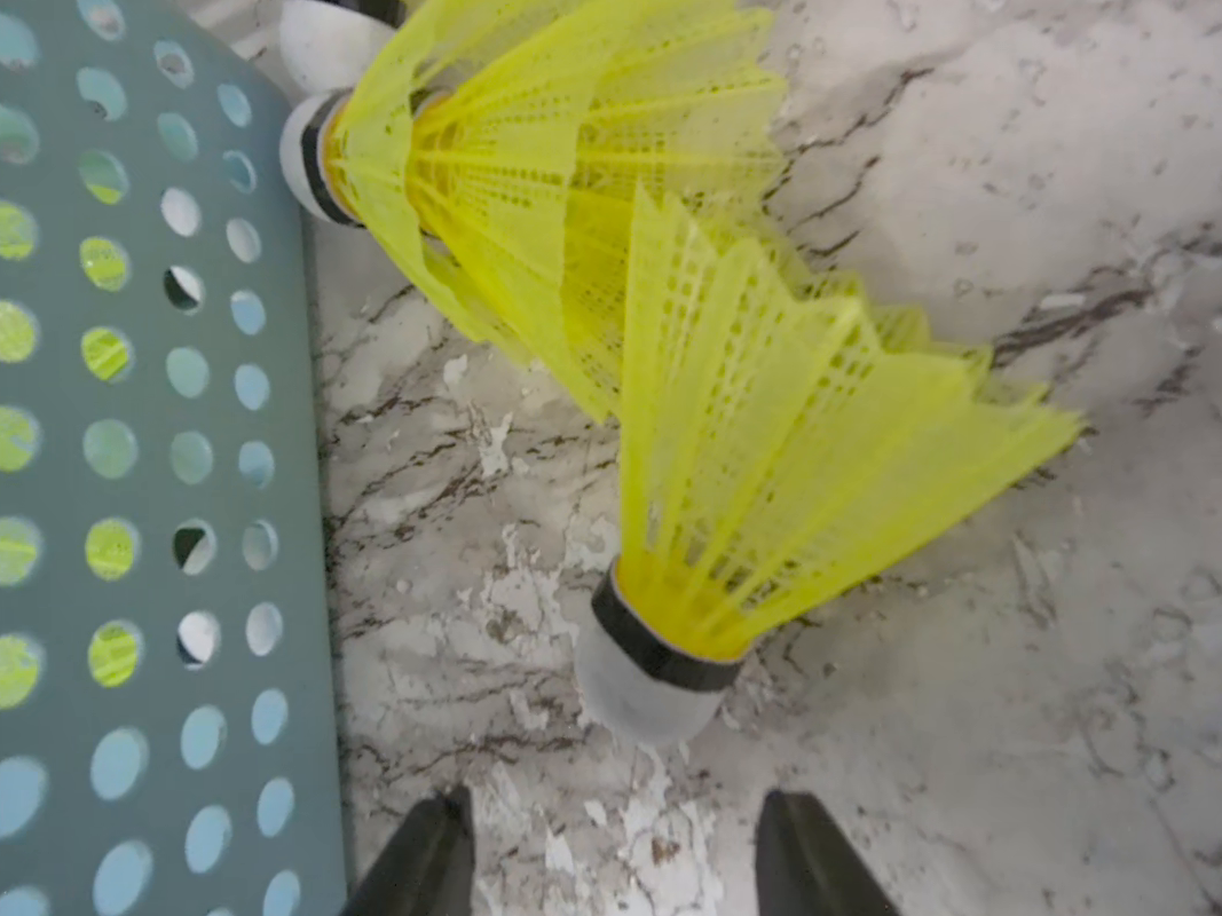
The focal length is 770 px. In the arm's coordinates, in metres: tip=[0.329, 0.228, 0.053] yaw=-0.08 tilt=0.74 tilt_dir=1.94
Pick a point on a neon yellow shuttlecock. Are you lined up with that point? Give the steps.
Neon yellow shuttlecock: at (812, 445)
Going straight down, the gripper lands at: (691, 763)
Gap right in the picture ≈ 0.027 m
Gap up in the picture ≈ 0.045 m
Picture right, in the arm's axes = (cos(yaw), sin(yaw)) = (cos(-0.08), sin(-0.08)) = (0.997, -0.080)
Picture up, in the arm's axes = (-sin(yaw), cos(yaw)) = (0.080, 0.997)
Move = gap right × picture right + gap up × picture up = 0.027 × (0.997, -0.080) + 0.045 × (0.080, 0.997) = (0.031, 0.043) m
New position = tip + move = (0.329, 0.228) + (0.031, 0.043) = (0.360, 0.271) m
Distance to move = √(0.031² + 0.043²) = 0.053 m
Lined up (within 0.02 m)? 0.053 ≥ 0.02, so no
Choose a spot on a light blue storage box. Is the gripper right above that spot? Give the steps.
Light blue storage box: at (41, 913)
Going straight down, the gripper lands at: (691, 763)
Gap right in the picture ≈ -0.066 m
Gap up in the picture ≈ -0.008 m
Picture right, in the arm's axes = (cos(yaw), sin(yaw)) = (cos(-0.08), sin(-0.08)) = (0.997, -0.080)
Picture up, in the arm's axes = (-sin(yaw), cos(yaw)) = (0.080, 0.997)
Move = gap right × picture right + gap up × picture up = -0.066 × (0.997, -0.080) + (-0.008) × (0.080, 0.997) = (-0.066, -0.003) m
New position = tip + move = (0.329, 0.228) + (-0.066, -0.003) = (0.263, 0.225) m
Distance to move = √((-0.066)² + (-0.003)²) = 0.066 m
Lined up (within 0.02 m)? 0.066 ≥ 0.02, so no
